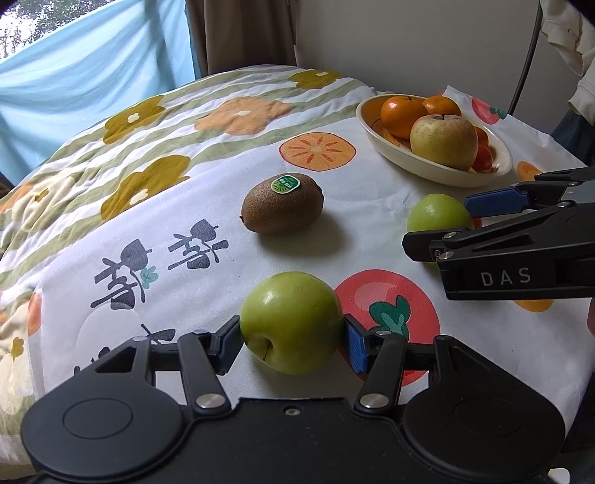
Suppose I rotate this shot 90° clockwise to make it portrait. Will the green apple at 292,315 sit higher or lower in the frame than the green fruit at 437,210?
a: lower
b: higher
b: higher
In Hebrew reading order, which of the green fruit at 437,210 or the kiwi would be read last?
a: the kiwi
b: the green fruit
a: the kiwi
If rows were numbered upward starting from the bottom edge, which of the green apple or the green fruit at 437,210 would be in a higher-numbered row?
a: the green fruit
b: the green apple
a: the green fruit
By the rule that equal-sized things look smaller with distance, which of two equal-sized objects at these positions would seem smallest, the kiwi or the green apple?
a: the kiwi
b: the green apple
a: the kiwi
